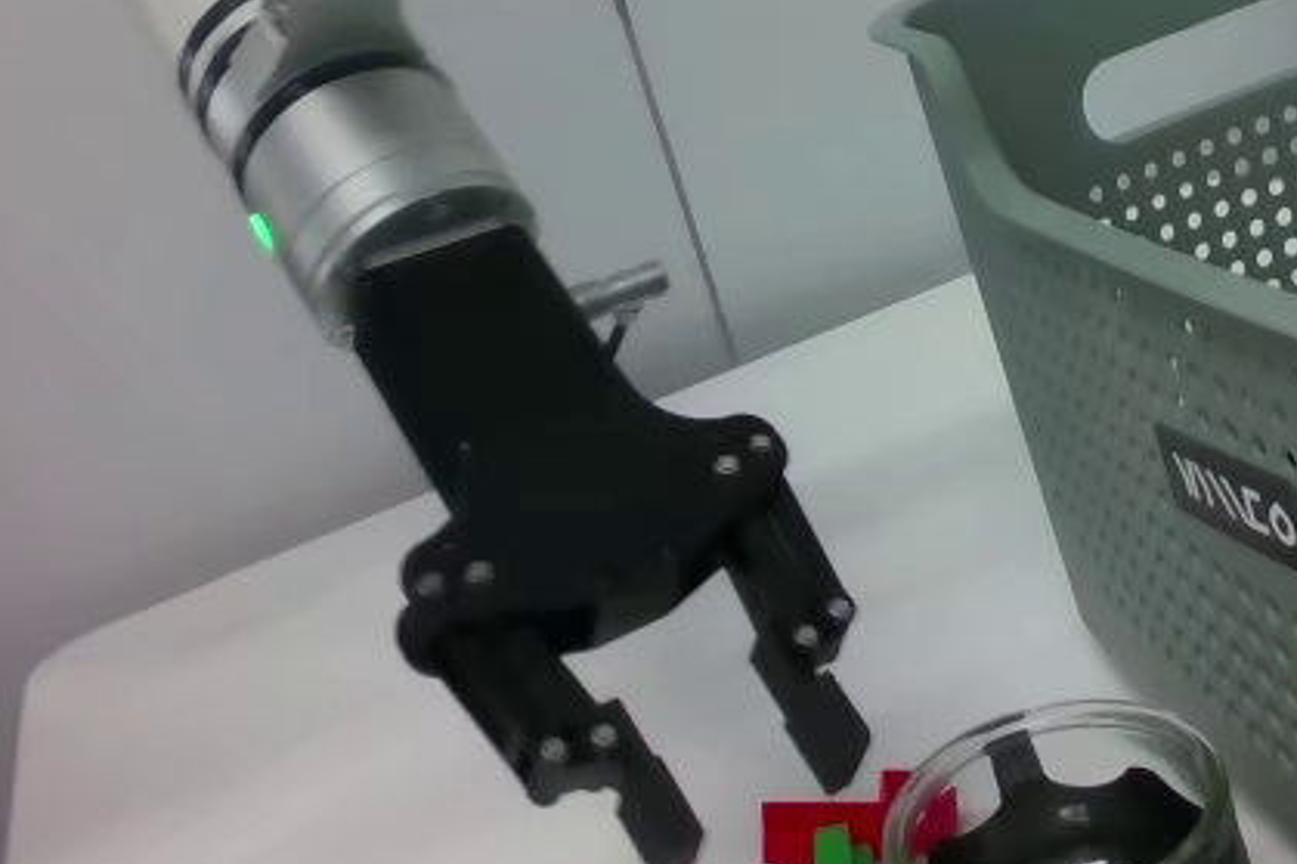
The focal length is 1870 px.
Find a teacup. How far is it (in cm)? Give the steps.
Pixel: (1066, 856)
Edge pixels: (893, 803), (1233, 803)
Span in the image = 1233 - 893 = 340 px
Actual span ≈ 7.8 cm
Depth = focal length * actual span / span in the image = 1870 * 7.8 / 340 = 42.9 cm
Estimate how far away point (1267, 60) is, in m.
0.951
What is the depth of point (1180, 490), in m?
0.426
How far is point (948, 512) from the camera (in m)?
0.669
